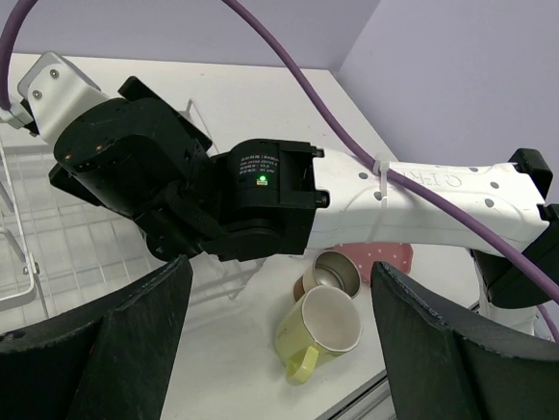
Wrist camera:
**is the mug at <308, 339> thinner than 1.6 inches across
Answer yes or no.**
no

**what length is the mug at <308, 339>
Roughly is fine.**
About 5 inches, I think.

